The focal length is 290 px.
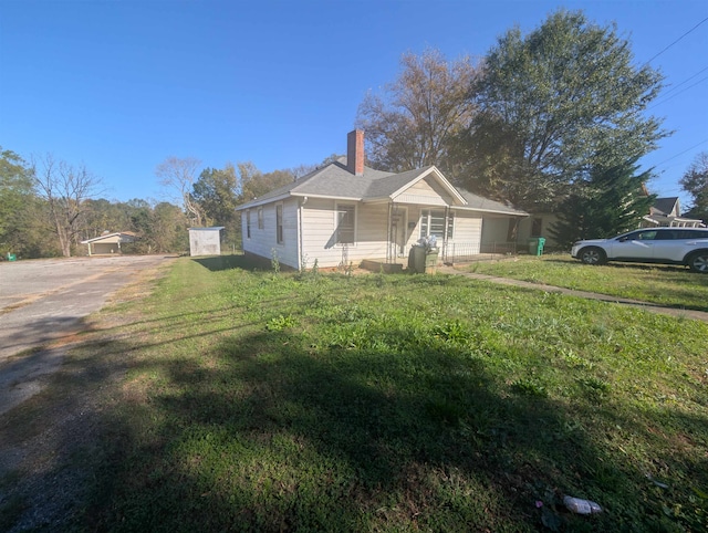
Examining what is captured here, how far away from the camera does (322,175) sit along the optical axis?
1138 centimetres

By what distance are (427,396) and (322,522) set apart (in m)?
1.49

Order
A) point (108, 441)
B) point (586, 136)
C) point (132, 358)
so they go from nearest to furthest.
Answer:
point (108, 441) → point (132, 358) → point (586, 136)

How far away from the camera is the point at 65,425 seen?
255 centimetres

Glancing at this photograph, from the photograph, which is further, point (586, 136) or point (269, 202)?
point (586, 136)

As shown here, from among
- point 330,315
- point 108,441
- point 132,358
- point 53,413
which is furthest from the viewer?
point 330,315

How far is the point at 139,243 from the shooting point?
2898 centimetres

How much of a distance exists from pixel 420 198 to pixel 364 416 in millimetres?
9912

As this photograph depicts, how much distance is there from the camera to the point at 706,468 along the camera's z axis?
2016 mm

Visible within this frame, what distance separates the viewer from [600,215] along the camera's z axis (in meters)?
16.5

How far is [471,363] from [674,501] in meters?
1.78

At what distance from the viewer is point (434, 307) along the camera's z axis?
5.58 meters

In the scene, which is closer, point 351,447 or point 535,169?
point 351,447

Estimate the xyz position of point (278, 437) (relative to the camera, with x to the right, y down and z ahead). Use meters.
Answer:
(-0.61, 1.37, 2.29)

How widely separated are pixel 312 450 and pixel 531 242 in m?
18.6

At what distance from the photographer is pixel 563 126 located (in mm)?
17578

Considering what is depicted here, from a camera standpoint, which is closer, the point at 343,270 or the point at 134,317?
the point at 134,317

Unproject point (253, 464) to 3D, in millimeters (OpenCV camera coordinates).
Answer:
(-708, 1404, 2027)

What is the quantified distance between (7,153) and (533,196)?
149 feet

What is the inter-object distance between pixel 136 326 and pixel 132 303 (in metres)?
2.24

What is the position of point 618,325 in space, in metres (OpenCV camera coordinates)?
(4.31, 0.96, 4.66)

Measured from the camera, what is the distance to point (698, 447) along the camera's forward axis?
87.0 inches

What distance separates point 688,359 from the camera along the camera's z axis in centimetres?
356
